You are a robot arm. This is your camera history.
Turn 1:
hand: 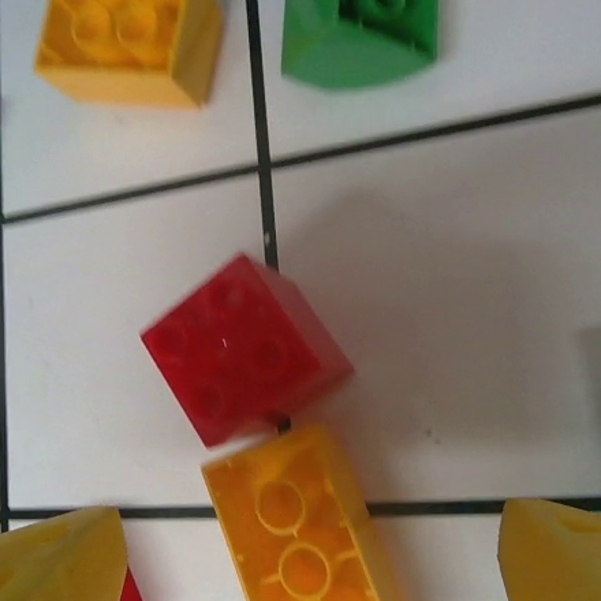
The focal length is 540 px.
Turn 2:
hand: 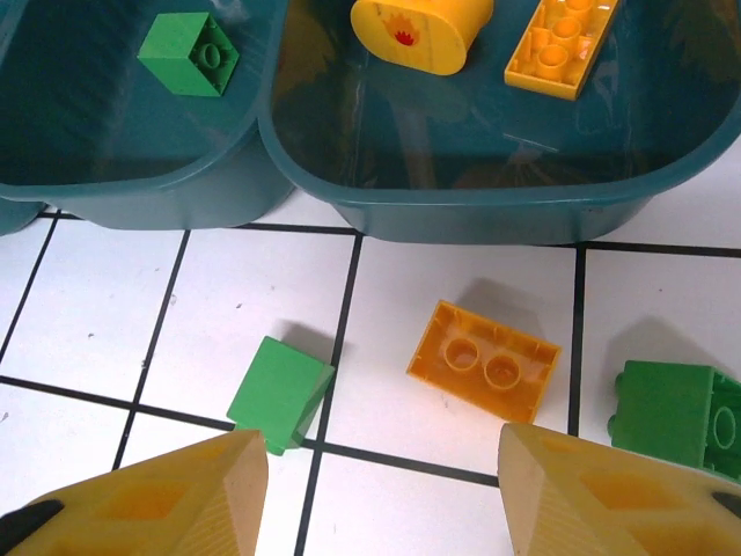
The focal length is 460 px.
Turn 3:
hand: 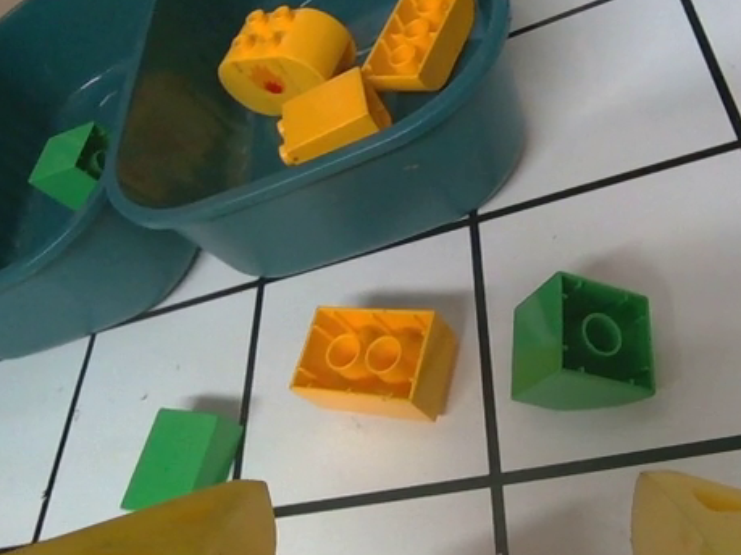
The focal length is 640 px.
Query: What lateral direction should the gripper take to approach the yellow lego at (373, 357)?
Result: left
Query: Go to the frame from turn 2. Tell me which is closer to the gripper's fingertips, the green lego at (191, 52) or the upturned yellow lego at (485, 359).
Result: upturned yellow lego
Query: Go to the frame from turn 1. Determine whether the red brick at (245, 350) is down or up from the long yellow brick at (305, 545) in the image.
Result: up
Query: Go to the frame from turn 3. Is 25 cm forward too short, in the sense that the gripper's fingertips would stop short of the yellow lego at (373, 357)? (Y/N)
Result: N
